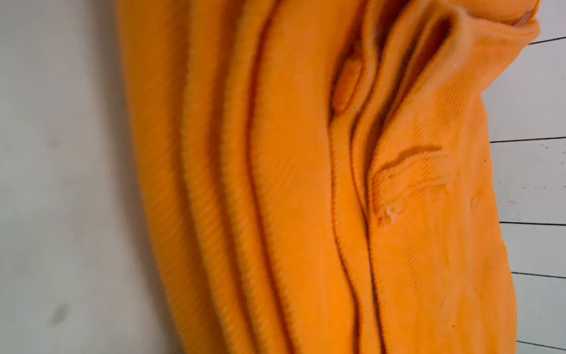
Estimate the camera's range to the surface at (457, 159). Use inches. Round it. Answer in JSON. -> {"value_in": 7}
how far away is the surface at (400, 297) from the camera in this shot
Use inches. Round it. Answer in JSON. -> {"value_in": 5}
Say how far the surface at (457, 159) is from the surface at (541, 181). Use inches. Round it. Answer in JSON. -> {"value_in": 14}
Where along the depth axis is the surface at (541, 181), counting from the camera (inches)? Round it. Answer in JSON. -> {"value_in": 18}
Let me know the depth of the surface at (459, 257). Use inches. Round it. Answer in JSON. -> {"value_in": 7}
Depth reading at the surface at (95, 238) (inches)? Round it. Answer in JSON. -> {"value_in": 2}
